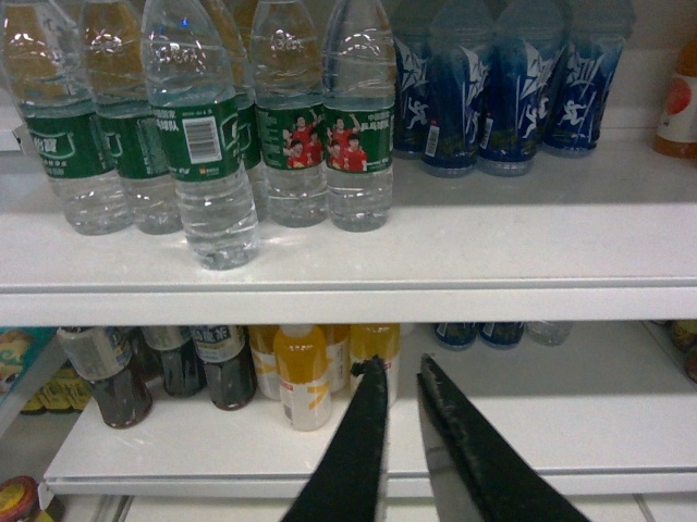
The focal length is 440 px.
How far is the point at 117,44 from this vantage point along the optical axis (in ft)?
1.130

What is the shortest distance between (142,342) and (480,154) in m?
0.512

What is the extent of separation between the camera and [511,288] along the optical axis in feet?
1.194

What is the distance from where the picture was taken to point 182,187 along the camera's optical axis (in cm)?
34.1

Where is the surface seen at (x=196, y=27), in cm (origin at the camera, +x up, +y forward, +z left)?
(17.1, 30.2, 11.1)

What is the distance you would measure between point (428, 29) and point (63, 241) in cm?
43.1

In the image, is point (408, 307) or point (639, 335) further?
point (639, 335)

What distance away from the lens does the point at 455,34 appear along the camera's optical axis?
18.39 inches

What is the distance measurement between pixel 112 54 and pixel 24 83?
7.7 cm

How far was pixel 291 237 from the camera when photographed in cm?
41.4

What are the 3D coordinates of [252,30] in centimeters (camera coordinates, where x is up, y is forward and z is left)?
(19.6, 35.1, 8.4)

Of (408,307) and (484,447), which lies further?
(408,307)

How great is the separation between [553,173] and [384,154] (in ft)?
0.866

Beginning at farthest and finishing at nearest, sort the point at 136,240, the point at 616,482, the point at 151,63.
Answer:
the point at 616,482 → the point at 136,240 → the point at 151,63

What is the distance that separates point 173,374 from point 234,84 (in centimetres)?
41.2

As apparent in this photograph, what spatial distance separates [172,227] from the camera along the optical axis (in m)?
0.419

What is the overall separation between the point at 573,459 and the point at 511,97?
1.509ft

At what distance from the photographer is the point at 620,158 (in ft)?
1.873

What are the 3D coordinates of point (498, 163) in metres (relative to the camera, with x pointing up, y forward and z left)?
(0.132, 0.529, -0.174)

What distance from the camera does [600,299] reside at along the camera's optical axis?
1.198 feet

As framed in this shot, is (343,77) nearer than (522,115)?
Yes

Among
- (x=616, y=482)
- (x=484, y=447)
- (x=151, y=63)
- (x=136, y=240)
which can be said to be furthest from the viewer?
(x=616, y=482)

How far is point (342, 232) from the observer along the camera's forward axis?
0.422 m
